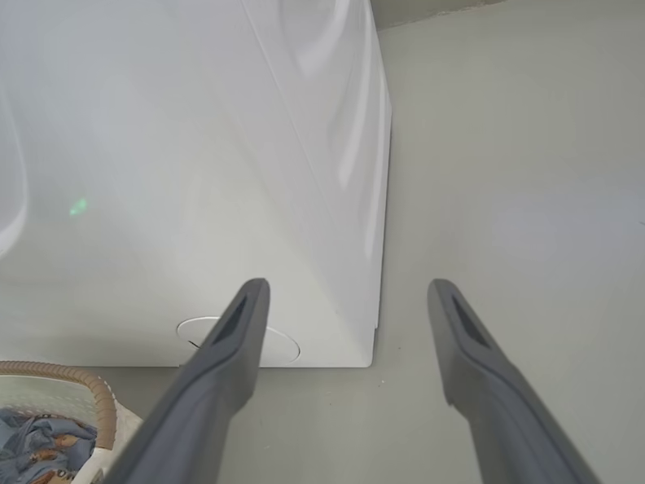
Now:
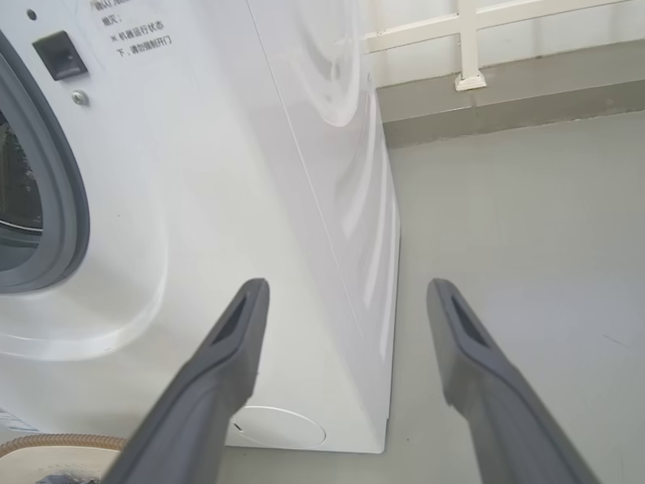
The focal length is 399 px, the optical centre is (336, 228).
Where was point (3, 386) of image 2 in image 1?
out of view
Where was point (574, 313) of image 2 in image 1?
[599, 200]
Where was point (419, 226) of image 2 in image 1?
[413, 113]
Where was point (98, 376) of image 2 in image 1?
[8, 294]
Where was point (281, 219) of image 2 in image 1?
out of view
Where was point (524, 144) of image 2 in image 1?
[539, 13]
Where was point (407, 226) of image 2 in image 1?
[399, 115]
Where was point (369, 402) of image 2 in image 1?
[348, 310]
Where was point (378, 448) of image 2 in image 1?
[365, 361]
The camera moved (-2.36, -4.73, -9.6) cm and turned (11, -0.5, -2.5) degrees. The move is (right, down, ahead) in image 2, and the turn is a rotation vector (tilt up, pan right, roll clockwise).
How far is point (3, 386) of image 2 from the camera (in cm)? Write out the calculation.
Match in image 1: out of view, so can't triangulate
Depth by eye ≈ 45.9 cm
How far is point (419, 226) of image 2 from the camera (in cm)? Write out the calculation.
Match in image 1: (413, 113)
Lens distortion: small
Without the rotation = (413, 113) rotated by (-11, 0.5, 2.5) degrees = (417, 196)
Shift in y = 196 - 226 = -30 px
Pixels from centre = 196 - 228 = -32 px
Depth = (focal length * move down - pixels from centre * move ahead) / shift = (399 * (-4.73) - (-32) * (-9.6)) / (-30) = (-1887.27 - 307.2) / (-30) = -2194.47 / (-30) = 73.1 cm
